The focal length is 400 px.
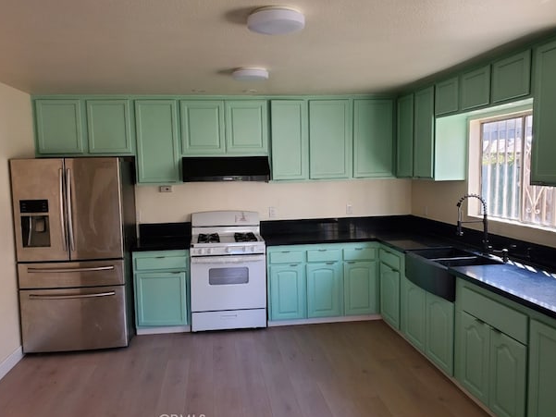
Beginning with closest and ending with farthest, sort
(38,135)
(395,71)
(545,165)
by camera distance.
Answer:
1. (545,165)
2. (395,71)
3. (38,135)

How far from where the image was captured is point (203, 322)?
3.95 metres

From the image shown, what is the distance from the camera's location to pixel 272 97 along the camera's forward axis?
4.17 m

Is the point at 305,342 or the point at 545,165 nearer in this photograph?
the point at 545,165

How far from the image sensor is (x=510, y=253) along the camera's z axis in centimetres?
313

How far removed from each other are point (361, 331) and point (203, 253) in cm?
173

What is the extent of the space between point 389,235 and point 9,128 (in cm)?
374

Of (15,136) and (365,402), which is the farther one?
(15,136)

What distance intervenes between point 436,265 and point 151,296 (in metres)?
2.60

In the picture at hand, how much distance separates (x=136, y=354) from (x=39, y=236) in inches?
52.8

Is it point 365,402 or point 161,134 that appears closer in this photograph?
point 365,402

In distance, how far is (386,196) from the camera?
4.72m

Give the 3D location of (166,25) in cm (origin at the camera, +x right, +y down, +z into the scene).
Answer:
(-58, -95, 208)

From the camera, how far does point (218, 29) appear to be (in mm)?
2158

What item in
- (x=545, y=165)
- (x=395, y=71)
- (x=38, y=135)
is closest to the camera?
(x=545, y=165)

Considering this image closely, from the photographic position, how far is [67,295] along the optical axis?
3557mm

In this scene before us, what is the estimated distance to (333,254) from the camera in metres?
4.11

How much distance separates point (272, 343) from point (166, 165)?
2031 mm

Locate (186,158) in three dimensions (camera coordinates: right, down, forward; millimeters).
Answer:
(-933, -509, 4093)

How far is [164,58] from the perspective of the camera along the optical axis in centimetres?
270

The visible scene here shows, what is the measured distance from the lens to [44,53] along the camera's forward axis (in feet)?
8.25

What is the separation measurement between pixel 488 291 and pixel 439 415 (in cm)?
88

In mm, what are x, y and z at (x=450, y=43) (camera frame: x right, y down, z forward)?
(1084, -1032, 2540)
